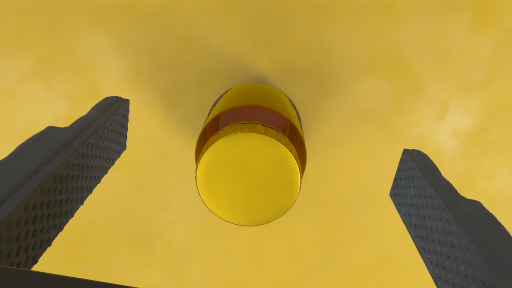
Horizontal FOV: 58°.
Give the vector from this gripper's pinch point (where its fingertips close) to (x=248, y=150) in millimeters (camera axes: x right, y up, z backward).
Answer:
(-7, -2, -37)

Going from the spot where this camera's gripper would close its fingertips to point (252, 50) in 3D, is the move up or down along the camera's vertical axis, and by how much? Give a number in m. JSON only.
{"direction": "up", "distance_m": 0.065}

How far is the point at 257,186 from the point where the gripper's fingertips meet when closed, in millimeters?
49

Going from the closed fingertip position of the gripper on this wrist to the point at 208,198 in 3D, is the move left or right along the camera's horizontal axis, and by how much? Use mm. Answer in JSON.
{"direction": "left", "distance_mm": 30}

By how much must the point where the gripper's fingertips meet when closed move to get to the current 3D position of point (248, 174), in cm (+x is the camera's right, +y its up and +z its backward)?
(-0.7, -1.5, -4.2)

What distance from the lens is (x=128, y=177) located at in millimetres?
353

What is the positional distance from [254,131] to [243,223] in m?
0.06

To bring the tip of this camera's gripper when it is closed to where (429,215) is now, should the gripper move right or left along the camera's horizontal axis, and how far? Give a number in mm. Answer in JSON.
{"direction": "right", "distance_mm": 59}

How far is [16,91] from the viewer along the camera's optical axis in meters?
0.33

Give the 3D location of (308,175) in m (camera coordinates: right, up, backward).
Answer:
(0.039, -0.024, -0.348)

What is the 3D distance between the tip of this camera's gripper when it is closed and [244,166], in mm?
43

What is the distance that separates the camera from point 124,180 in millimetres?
354

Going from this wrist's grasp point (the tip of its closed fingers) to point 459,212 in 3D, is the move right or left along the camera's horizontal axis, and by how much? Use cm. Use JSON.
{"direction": "right", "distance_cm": 6.4}

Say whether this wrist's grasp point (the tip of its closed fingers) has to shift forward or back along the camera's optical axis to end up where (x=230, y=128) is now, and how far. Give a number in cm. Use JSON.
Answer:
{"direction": "forward", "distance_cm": 4.4}

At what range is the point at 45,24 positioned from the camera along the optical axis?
0.31 metres

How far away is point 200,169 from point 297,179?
5.2 cm

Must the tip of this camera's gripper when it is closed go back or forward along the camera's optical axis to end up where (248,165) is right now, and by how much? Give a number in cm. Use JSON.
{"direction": "forward", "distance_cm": 4.0}

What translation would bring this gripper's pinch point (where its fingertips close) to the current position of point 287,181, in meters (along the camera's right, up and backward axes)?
(0.014, -0.018, -0.043)

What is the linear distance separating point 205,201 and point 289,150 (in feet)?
0.18

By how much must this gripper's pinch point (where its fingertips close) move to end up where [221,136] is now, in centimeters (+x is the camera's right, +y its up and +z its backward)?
(-2.1, 0.6, -3.6)
